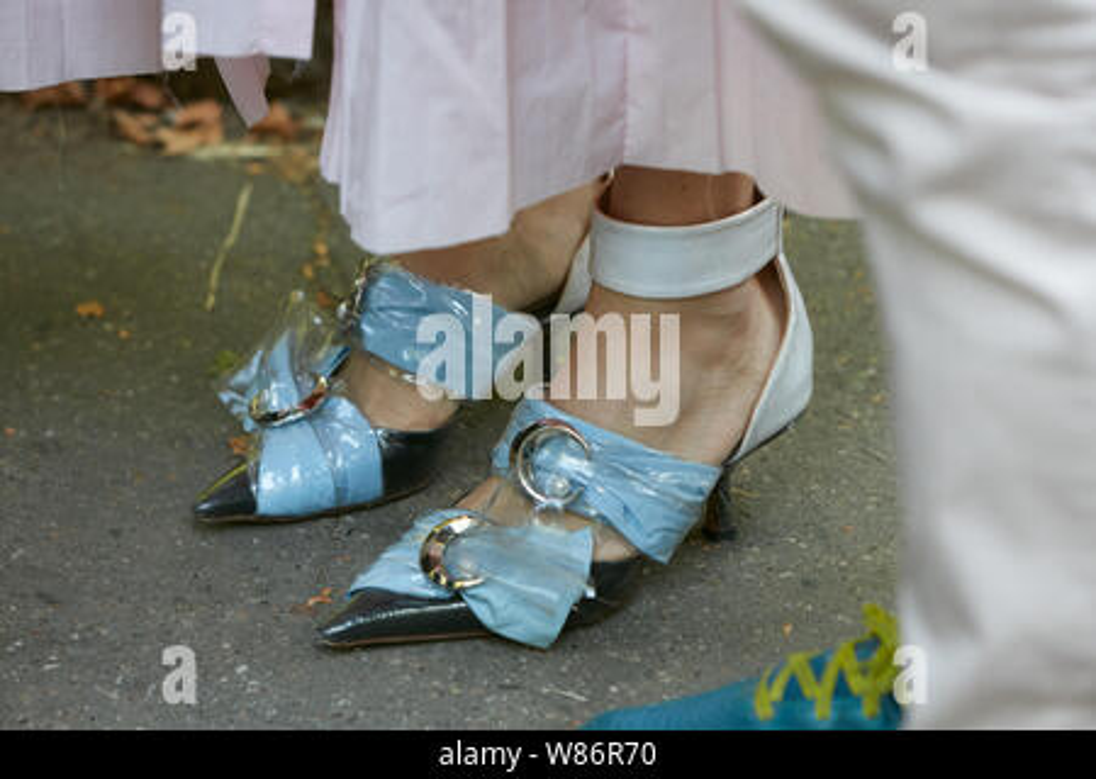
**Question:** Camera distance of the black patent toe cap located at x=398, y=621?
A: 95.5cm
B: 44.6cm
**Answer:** A

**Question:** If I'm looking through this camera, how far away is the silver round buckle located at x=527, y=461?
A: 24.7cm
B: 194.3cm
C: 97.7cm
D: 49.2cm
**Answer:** C

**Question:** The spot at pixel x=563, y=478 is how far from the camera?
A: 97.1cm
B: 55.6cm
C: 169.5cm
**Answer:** A

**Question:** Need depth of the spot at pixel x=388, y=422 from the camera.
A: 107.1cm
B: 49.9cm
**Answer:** A

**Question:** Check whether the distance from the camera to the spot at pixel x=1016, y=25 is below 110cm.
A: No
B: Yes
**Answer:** B

